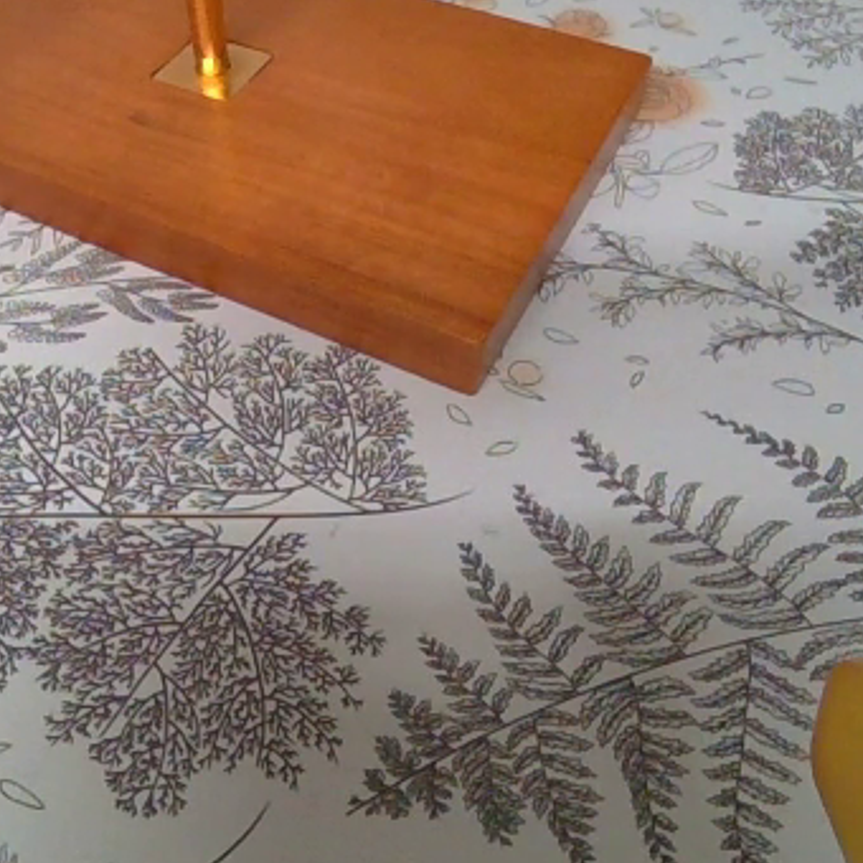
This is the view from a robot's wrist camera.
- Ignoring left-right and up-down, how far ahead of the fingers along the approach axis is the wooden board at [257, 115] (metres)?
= 0.191
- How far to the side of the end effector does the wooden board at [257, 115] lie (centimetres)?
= left 1.4
